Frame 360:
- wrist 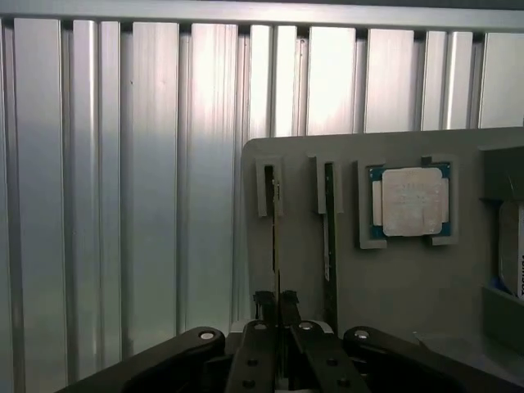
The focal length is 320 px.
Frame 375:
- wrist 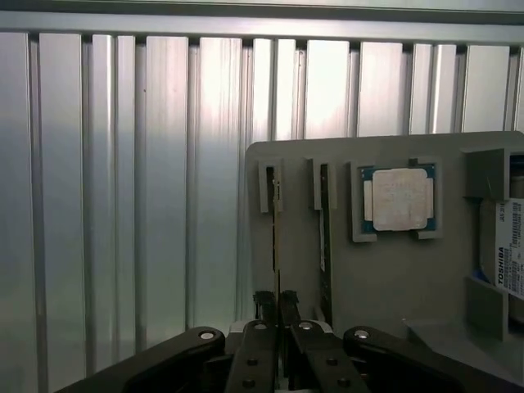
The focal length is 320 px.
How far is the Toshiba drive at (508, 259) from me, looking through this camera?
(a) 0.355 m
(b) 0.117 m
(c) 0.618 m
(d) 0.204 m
d
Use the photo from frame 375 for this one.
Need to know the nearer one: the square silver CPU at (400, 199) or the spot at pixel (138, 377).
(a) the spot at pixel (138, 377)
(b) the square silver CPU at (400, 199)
a
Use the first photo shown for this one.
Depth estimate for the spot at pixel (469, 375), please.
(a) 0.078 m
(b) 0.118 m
a
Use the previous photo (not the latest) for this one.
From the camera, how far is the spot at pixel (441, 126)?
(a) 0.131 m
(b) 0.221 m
b
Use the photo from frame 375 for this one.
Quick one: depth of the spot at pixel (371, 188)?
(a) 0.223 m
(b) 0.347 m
a
